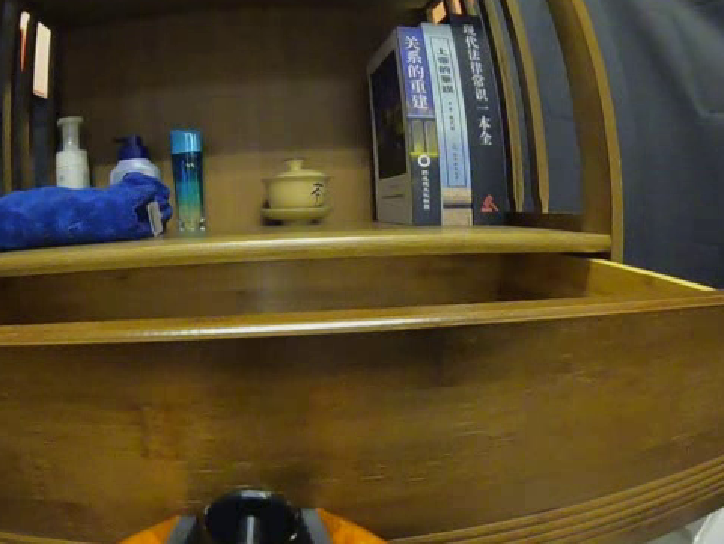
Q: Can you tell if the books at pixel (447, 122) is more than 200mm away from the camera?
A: Yes
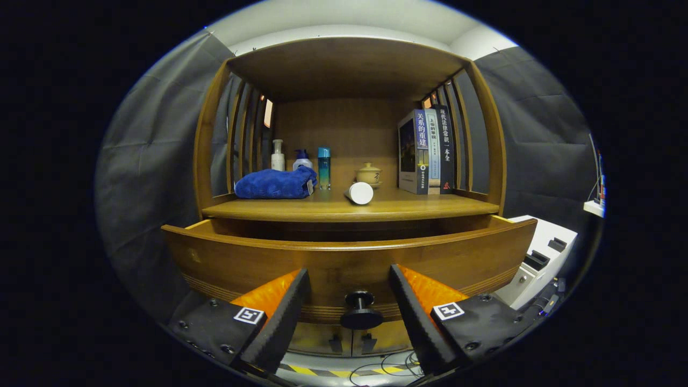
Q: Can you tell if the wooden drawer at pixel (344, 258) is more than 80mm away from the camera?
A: Yes
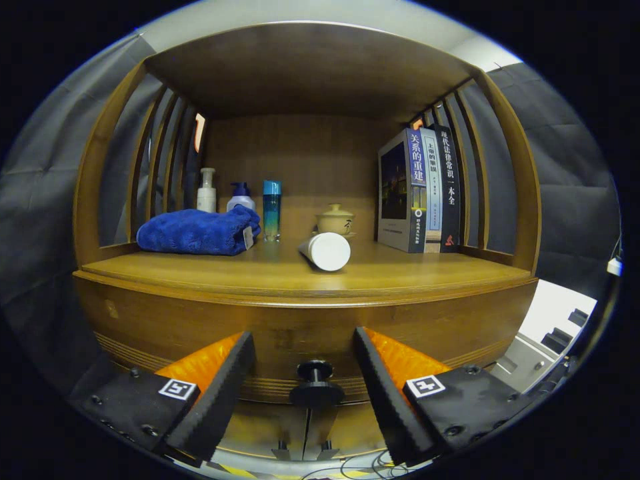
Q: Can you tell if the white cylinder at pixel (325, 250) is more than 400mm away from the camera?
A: No
